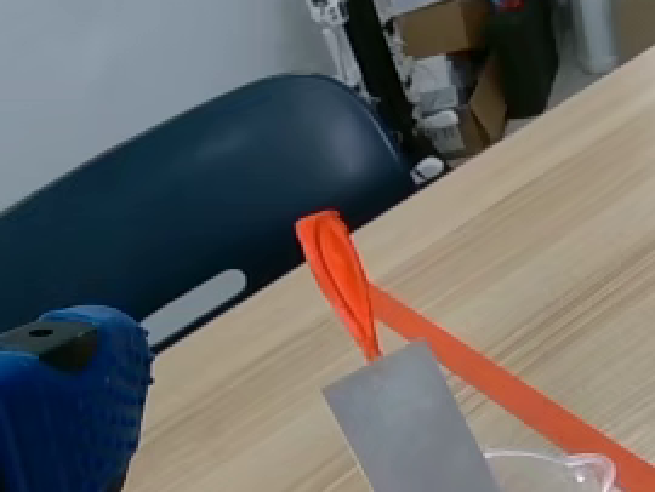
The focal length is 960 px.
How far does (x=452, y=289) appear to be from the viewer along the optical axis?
0.614 meters

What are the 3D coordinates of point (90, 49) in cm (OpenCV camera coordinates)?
(-34.5, -28.4, 147.4)

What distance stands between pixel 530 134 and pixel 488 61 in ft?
5.828

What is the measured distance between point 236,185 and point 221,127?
5.1 cm

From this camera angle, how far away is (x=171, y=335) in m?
0.844

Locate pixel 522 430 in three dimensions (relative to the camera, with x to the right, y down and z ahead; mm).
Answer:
(101, 95, 482)

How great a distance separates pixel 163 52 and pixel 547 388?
1.236 metres

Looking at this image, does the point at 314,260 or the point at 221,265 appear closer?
the point at 314,260

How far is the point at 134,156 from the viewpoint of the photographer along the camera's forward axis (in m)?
0.835

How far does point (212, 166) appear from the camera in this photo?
2.764 ft

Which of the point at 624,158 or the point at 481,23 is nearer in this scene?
the point at 624,158

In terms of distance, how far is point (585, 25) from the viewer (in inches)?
101.07

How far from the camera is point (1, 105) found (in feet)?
4.333

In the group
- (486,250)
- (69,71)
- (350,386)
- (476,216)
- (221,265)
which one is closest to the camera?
(350,386)

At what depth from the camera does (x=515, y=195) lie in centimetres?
68.5

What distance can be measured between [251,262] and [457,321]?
0.300 meters

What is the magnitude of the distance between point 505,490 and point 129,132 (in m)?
1.258

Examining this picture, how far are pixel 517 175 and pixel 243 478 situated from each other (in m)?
0.317

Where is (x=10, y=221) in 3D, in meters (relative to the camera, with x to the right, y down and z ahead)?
(-0.254, -0.018, 0.797)

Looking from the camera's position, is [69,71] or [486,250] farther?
[69,71]

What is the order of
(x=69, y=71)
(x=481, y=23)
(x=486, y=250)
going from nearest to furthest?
(x=486, y=250) → (x=69, y=71) → (x=481, y=23)

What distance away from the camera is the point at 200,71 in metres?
1.688

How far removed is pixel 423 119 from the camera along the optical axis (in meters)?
2.321
